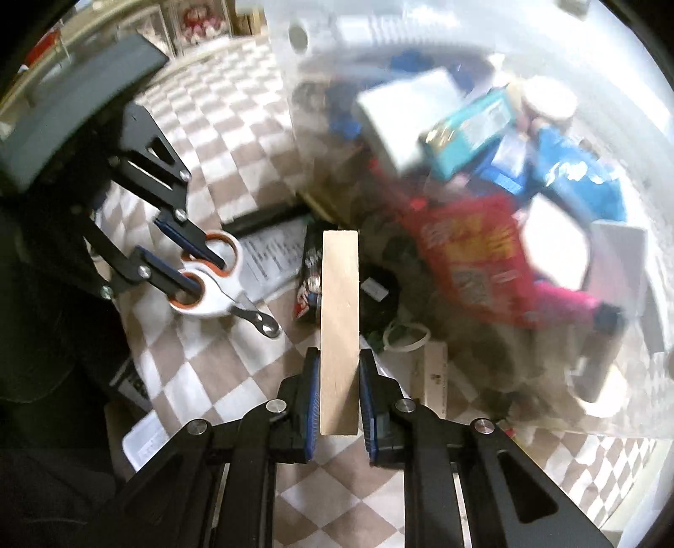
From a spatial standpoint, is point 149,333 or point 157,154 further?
point 149,333

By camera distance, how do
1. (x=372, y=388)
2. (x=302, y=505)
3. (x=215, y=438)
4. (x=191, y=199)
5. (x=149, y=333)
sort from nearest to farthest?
(x=215, y=438) → (x=372, y=388) → (x=302, y=505) → (x=149, y=333) → (x=191, y=199)

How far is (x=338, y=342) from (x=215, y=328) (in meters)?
0.137

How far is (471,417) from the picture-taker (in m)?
0.182

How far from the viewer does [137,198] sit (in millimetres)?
251

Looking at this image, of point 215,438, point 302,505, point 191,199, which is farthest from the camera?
point 191,199

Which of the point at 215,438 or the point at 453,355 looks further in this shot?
the point at 453,355

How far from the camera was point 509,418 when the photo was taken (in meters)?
0.179

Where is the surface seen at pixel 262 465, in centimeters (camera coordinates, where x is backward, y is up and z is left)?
(-5.3, -4.4, 2.0)

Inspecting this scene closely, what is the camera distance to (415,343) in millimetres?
195

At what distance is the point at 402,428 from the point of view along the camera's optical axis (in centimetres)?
7.3

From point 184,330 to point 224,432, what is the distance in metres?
0.166

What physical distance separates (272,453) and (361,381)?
0.161 feet

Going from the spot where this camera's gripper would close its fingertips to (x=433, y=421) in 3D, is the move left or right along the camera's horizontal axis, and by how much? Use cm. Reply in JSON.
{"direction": "right", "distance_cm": 2.8}

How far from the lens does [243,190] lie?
0.259 metres

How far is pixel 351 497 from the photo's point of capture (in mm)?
152

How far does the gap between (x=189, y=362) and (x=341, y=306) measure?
155 millimetres

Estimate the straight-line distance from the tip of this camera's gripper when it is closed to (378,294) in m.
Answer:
0.085

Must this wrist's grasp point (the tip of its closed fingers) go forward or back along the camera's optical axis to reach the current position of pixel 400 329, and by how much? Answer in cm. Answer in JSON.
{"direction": "forward", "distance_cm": 7.6}

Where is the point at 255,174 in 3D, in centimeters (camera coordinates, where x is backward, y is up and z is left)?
(-27.0, 13.3, 9.8)

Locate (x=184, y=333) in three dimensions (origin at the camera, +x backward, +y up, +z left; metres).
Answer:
(-0.198, -0.039, 0.136)

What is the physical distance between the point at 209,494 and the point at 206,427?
22 millimetres

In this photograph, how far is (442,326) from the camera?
186 mm

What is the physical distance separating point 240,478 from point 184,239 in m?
0.170

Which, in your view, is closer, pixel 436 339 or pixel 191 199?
pixel 436 339

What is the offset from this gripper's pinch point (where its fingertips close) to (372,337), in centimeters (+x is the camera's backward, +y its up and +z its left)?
(-7.9, -0.2, -2.5)

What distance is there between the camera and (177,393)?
176 millimetres
